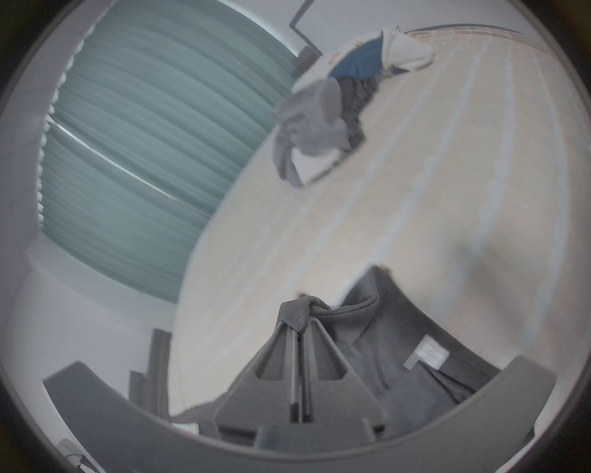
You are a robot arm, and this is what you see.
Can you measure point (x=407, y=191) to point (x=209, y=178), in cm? About 157.0 centimetres.
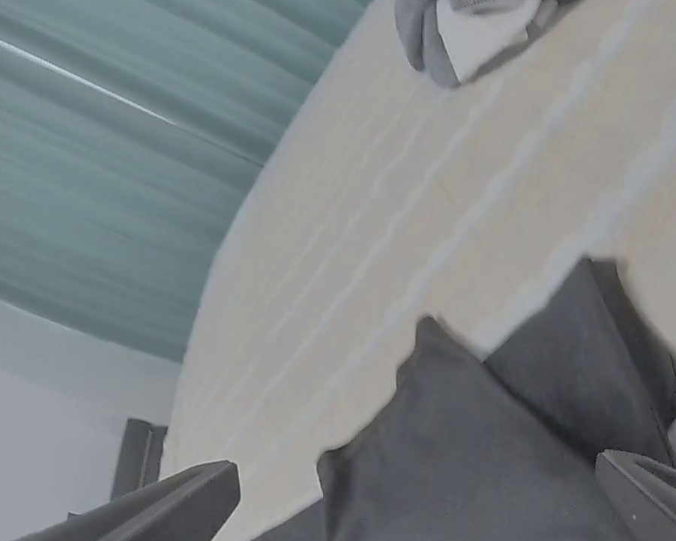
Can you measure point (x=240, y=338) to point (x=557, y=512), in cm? About 58.6 centimetres.
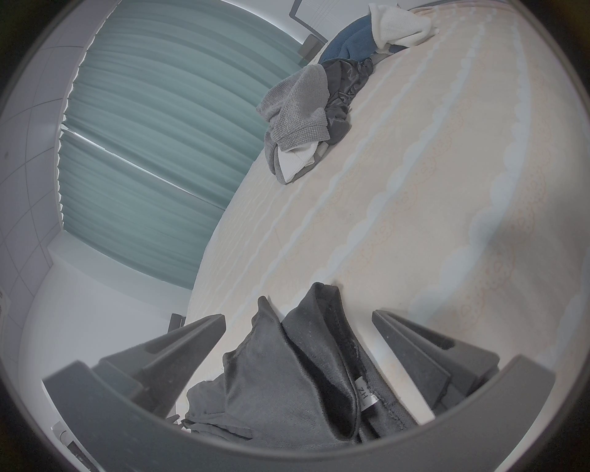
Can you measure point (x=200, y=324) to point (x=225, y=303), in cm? About 30.3 centimetres.
